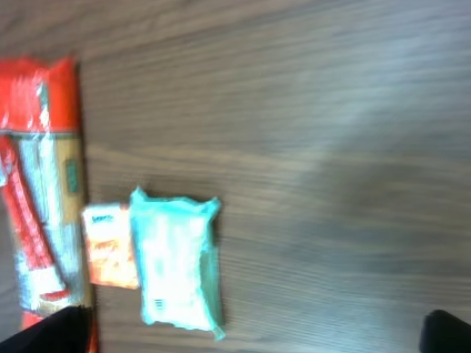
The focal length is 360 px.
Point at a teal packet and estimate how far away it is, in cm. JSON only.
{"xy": [170, 220], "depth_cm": 29.2}
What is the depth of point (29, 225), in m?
0.326
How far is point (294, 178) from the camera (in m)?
0.280
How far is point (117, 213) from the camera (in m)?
0.310
